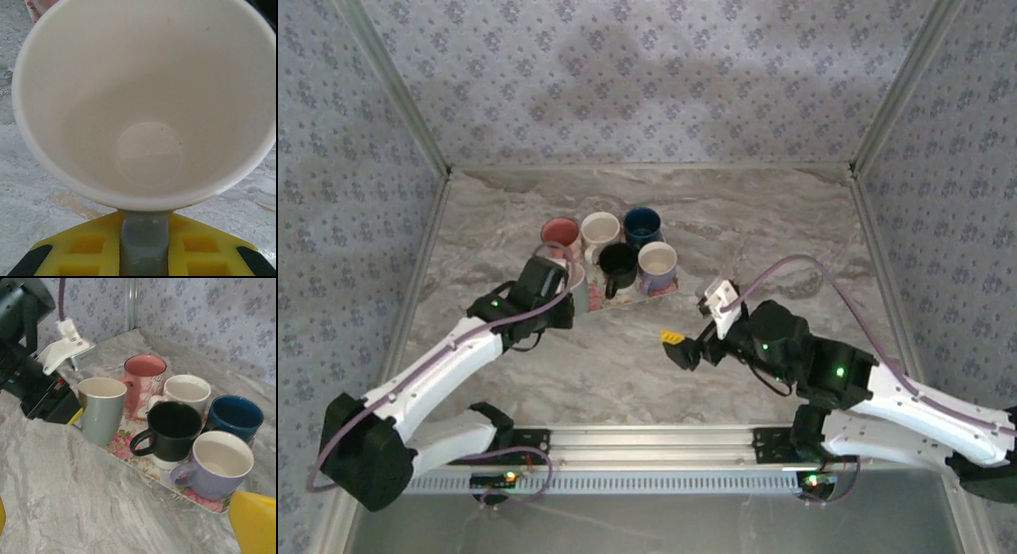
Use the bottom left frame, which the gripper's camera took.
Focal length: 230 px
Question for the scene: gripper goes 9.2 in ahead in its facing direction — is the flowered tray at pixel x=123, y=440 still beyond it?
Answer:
Yes.
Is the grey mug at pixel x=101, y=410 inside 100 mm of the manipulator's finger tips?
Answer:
No.
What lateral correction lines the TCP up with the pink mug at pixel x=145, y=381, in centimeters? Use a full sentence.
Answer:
The left/right displacement of the pink mug at pixel x=145, y=381 relative to the tool tip is 5.9 cm to the right.
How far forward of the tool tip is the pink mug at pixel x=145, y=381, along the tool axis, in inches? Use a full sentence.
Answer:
Moving straight along its axis, the tool tip reaches the level of the pink mug at pixel x=145, y=381 after 14.2 in.
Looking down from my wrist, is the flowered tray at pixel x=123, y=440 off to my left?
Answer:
No.
